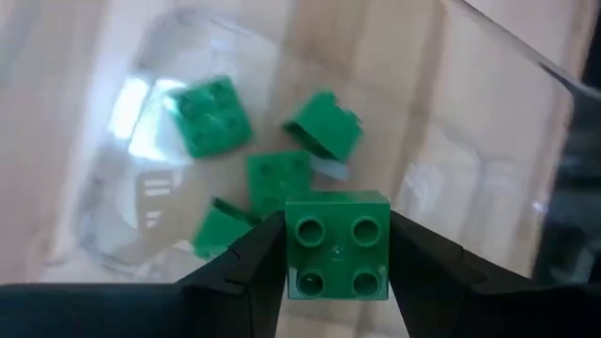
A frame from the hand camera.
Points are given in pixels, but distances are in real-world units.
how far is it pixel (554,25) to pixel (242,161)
about 26.5 cm
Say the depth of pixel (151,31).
about 15.3 cm
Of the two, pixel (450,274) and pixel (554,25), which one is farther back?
pixel (554,25)
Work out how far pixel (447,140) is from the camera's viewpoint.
about 21.7 cm
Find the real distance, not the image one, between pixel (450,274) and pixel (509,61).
about 23.3 cm
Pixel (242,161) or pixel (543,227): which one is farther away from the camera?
pixel (543,227)
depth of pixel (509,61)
about 22.7 cm
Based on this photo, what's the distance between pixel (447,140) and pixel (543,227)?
about 13.3 cm
